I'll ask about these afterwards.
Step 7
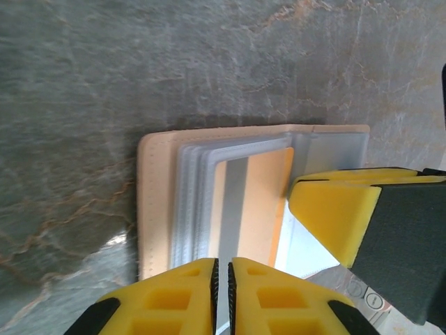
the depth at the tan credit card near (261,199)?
12.7cm.

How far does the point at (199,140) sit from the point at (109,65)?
3.9cm.

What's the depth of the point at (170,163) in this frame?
9.5cm.

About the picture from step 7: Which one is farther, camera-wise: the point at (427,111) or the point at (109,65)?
The point at (427,111).

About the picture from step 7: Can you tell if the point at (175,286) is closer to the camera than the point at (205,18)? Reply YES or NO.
YES.

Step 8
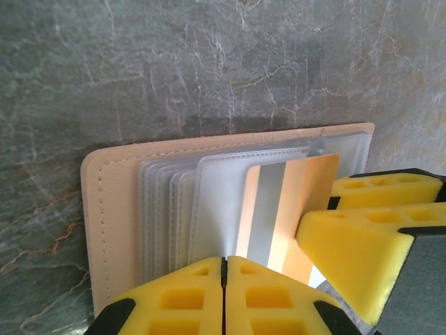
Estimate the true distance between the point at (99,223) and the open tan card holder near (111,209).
0.5cm.

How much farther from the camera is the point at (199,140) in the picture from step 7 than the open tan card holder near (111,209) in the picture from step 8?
3.1cm.

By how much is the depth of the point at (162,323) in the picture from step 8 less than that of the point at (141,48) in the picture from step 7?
2.6cm.

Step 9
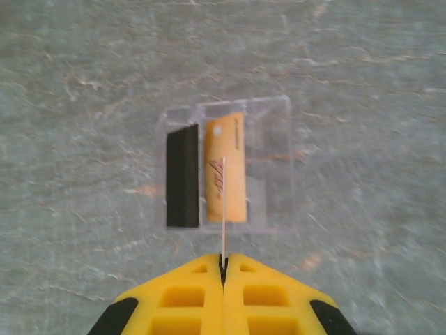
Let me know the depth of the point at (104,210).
26.1cm.

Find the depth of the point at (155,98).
27.7cm.

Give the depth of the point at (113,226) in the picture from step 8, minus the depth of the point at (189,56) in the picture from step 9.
-21.0cm.

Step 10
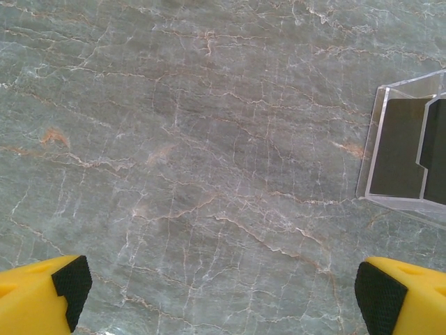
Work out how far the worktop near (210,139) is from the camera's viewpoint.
21.5cm.

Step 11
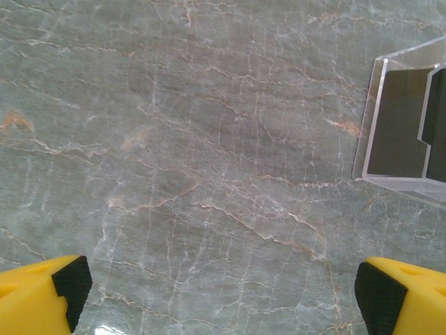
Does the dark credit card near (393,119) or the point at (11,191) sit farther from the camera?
The dark credit card near (393,119).

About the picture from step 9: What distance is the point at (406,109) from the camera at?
27.2cm.

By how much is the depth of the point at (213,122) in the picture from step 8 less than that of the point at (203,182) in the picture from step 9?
13.1cm.

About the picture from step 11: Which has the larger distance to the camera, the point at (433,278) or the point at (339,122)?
The point at (339,122).

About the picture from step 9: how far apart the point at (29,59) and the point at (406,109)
39.3cm.

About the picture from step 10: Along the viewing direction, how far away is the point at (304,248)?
21.3cm.

